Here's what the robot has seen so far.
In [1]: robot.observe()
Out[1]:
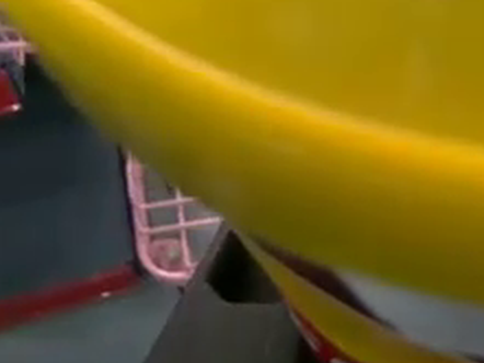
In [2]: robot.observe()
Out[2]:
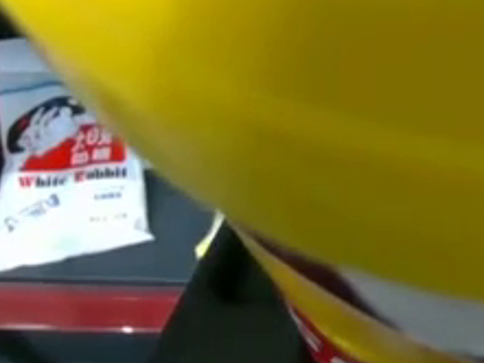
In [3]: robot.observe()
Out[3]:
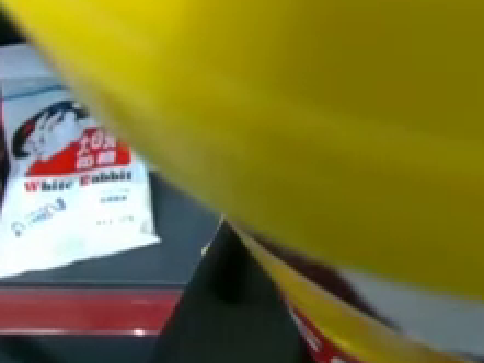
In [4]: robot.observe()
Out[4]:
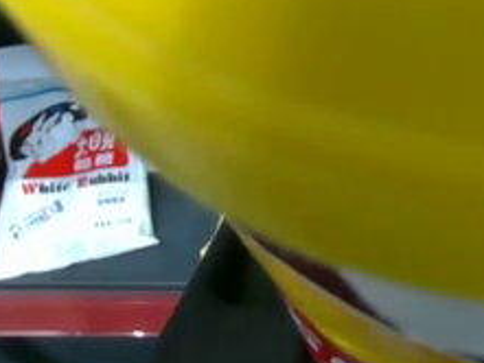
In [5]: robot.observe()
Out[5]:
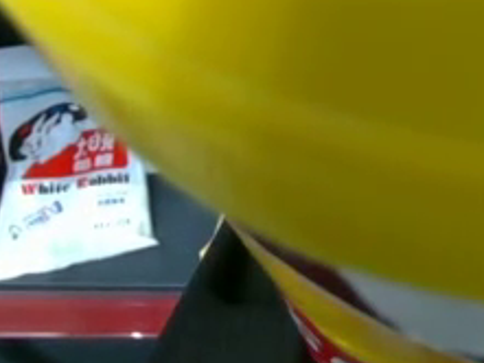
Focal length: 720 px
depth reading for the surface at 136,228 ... 66.4 cm.
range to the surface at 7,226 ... 67.8 cm.
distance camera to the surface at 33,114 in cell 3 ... 70.4 cm.
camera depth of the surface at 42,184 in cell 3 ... 68.0 cm.
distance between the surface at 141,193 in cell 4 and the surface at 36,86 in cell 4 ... 14.7 cm.
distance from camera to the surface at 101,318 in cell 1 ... 111.2 cm.
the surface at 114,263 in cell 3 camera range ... 66.1 cm.
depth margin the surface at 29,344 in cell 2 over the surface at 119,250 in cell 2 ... 38.7 cm.
